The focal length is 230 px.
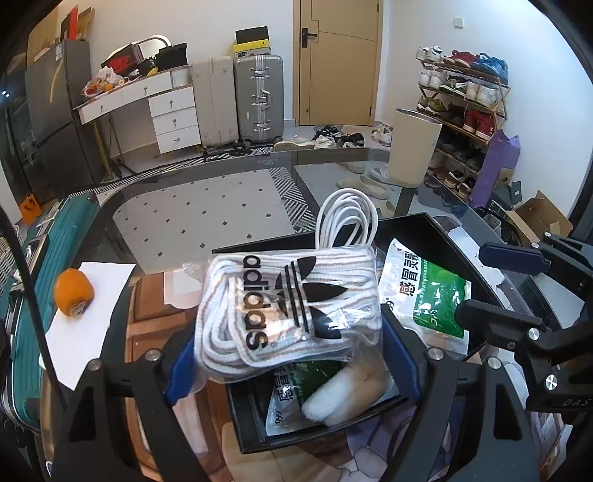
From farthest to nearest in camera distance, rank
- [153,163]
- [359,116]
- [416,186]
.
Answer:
[359,116] → [153,163] → [416,186]

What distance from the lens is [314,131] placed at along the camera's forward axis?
1.929 meters

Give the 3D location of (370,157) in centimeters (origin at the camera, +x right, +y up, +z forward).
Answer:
(16.4, 19.5, 45.4)

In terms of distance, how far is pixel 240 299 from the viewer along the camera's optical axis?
0.292 feet

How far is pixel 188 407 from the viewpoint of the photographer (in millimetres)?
124

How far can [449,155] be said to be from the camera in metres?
1.198

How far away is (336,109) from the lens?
204.1 centimetres

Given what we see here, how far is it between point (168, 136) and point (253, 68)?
2.629 feet

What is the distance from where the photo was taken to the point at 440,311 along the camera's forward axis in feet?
0.382

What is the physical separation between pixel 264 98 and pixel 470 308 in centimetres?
171.0

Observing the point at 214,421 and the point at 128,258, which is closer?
the point at 214,421

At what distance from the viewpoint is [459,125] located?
1021mm

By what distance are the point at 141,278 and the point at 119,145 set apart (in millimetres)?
2202

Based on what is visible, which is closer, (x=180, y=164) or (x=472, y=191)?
(x=472, y=191)

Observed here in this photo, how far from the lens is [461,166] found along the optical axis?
1175 mm

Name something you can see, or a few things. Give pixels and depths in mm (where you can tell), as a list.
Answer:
- green medicine sachets [434,293]: 123 mm
- bagged white laces [288,300]
- black tray [426,222]: 175 mm
- white cable coil [347,218]

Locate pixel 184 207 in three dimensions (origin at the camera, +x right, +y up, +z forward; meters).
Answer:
(-0.167, 0.059, 0.311)

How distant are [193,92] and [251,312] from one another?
172.3 cm
